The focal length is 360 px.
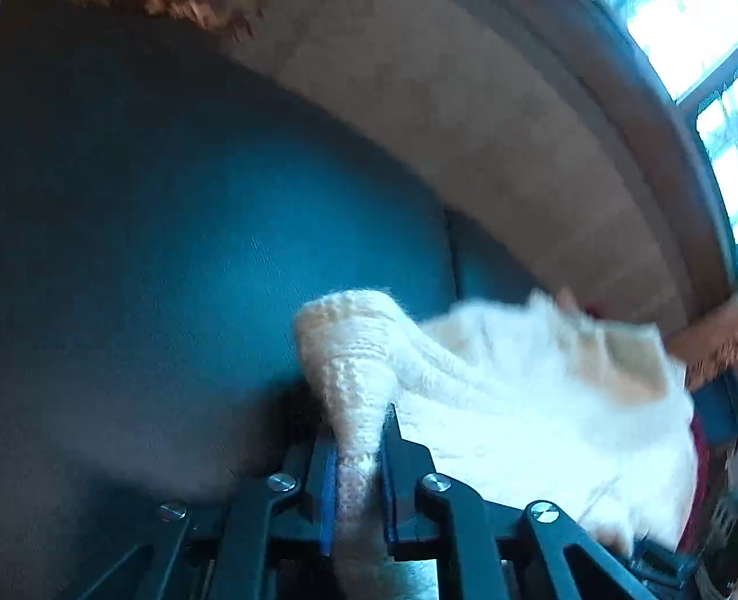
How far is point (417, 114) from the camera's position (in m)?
0.72

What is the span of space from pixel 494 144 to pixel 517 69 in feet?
0.65

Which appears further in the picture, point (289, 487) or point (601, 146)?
point (601, 146)

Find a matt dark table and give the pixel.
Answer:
(163, 262)

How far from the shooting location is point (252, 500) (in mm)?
70

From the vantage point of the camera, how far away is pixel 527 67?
596 mm

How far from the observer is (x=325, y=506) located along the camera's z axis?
0.243 feet

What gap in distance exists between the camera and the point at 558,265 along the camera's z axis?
0.96 meters

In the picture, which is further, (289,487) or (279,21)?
(279,21)

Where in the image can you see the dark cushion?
[135,239]

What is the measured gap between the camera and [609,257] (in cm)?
90.1

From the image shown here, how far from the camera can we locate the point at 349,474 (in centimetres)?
9.7

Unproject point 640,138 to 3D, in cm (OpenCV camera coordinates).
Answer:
(69.6, -41.9, 63.9)

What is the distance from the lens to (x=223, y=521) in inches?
2.50

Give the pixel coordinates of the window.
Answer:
(734,89)

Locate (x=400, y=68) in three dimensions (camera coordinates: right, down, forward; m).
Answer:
(0.070, -0.495, 0.641)

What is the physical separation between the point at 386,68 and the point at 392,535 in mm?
796

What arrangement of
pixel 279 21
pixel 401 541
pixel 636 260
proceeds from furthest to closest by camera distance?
1. pixel 636 260
2. pixel 279 21
3. pixel 401 541

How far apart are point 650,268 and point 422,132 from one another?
0.86 m

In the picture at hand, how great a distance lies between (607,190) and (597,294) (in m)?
0.38
